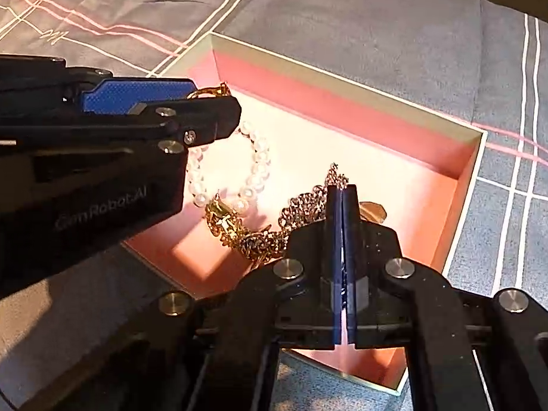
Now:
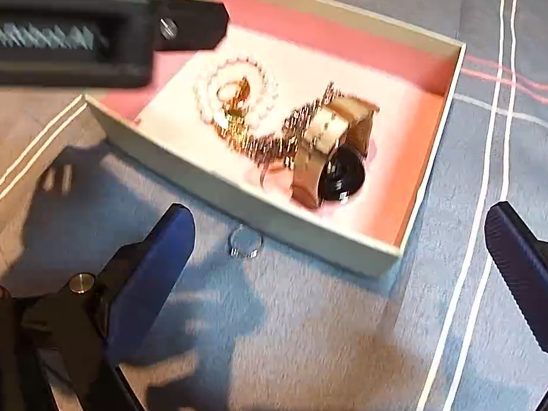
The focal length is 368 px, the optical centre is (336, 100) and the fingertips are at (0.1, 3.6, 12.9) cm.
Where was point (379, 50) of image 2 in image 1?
[392, 129]
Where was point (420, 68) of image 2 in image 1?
[437, 151]
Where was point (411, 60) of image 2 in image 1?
[427, 142]
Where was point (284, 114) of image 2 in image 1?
[280, 202]
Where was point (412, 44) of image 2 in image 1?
[429, 126]
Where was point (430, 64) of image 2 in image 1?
[448, 148]
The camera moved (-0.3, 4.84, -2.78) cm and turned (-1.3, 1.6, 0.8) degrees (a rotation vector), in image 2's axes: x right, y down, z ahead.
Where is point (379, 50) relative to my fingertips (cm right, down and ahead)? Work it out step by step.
In image 1: (392, 129)
Lens distortion: small
With the camera's turn undone = (392, 129) rotated by (1.3, -1.6, -0.8) degrees = (382, 120)
Shift in y = 120 - 50 = 70 px
Pixels from centre = 120 - 100 = 20 px
Depth = (focal length · move down - pixels from centre · move ahead) / shift = (368 · 4.84 - 20 · (-2.78)) / 70 = (1781.12 - (-55.6)) / 70 = 1836.72 / 70 = 26.2 cm
Right of the camera = (x - centre x) · depth / focal length = (379 - 336) · 26.2 / 368 = 3.1 cm
Down from the camera = (y - centre y) · depth / focal length = (50 - 100) · 26.2 / 368 = -3.6 cm
From the fingertips = (right, down, depth) - fingertips = (3.1, -3.6, 26.2) - (0.1, 3.6, 12.9) = (3.0, -7.2, 13.3) cm
Between the fingers? no
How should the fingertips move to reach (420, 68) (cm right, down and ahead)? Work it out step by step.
In image 1: (437, 151)
Lens distortion: small
With the camera's turn undone = (437, 151) rotated by (1.3, -1.6, -0.8) degrees = (426, 141)
Shift in y = 141 - 68 = 73 px
Pixels from centre = 141 - 100 = 41 px
Depth = (focal length · move down - pixels from centre · move ahead) / shift = (368 · 4.84 - 41 · (-2.78)) / 73 = (1781.12 - (-113.98)) / 73 = 1895.1 / 73 = 26.0 cm
Right of the camera = (x - centre x) · depth / focal length = (420 - 336) · 26.0 / 368 = 5.9 cm
Down from the camera = (y - centre y) · depth / focal length = (68 - 100) · 26.0 / 368 = -2.3 cm
From the fingertips = (right, down, depth) - fingertips = (5.9, -2.3, 26.0) - (0.1, 3.6, 12.9) = (5.8, -5.9, 13.1) cm
Between the fingers? no
